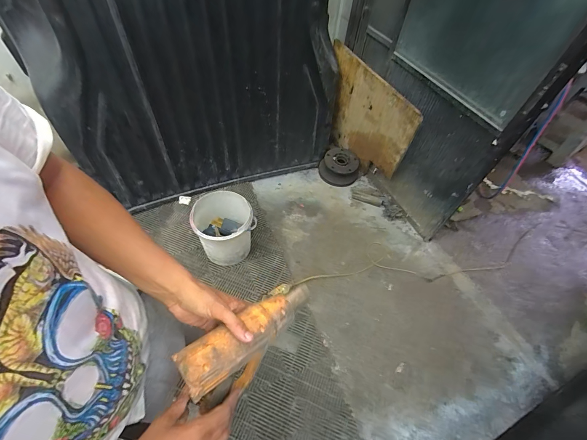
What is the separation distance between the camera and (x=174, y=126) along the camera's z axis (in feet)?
4.72

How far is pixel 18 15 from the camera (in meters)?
1.04

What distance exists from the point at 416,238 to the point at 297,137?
1.00 metres

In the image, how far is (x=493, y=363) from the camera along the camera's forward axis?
134.8 cm

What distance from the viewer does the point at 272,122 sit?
1690 millimetres

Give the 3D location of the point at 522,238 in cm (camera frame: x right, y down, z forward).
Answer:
(145.3, 11.6, 179.1)

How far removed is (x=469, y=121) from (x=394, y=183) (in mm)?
659

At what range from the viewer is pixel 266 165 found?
1.90 meters

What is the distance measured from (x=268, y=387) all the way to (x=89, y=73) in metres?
1.51

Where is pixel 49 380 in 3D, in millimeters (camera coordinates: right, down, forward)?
(-205, 134, 237)

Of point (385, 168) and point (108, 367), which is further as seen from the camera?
point (385, 168)

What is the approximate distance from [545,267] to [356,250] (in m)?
1.14

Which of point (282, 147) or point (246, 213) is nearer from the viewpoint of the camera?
point (246, 213)

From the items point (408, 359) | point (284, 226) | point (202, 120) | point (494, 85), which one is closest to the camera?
point (494, 85)

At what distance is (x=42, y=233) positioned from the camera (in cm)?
24.7

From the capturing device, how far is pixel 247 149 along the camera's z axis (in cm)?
176.3

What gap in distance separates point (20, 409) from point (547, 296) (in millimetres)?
2159

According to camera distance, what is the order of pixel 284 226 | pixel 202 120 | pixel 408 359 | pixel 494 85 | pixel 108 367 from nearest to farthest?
1. pixel 108 367
2. pixel 494 85
3. pixel 408 359
4. pixel 202 120
5. pixel 284 226

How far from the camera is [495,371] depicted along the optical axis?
4.371 feet

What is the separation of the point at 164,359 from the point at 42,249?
41.1 cm

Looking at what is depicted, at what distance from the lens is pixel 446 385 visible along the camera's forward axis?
4.204 ft

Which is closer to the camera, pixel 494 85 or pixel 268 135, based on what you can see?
pixel 494 85

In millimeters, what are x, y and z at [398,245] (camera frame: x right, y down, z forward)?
(648, 155, 1750)
